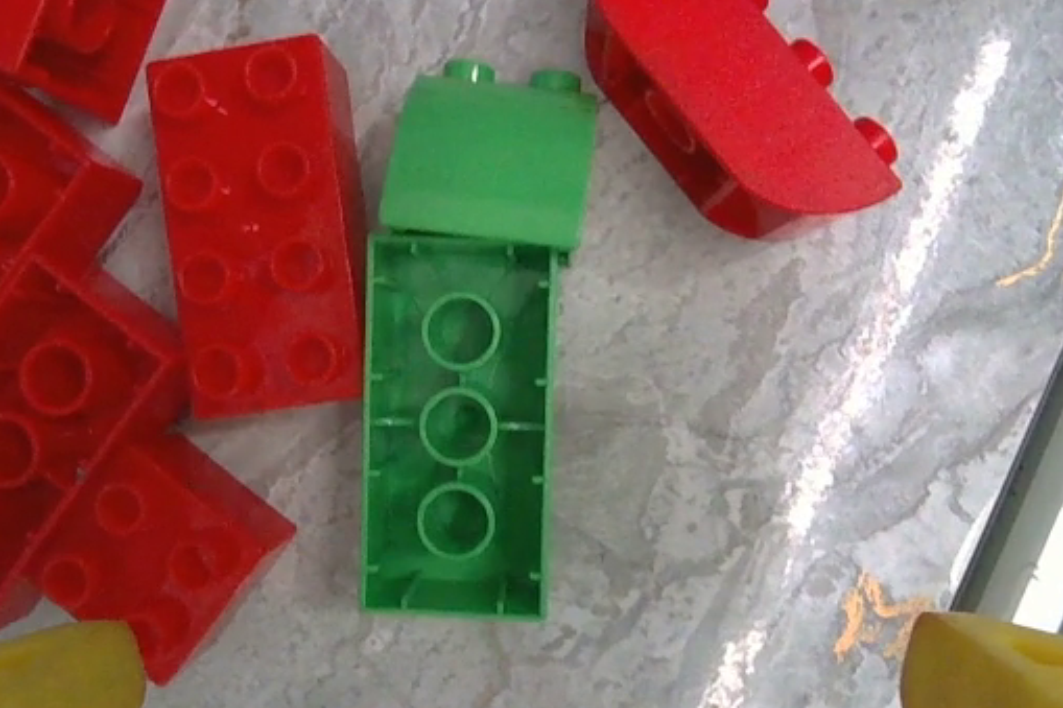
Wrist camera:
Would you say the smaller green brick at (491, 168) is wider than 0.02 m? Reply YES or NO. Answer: YES.
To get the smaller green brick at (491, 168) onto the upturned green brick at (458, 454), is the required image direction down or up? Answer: down
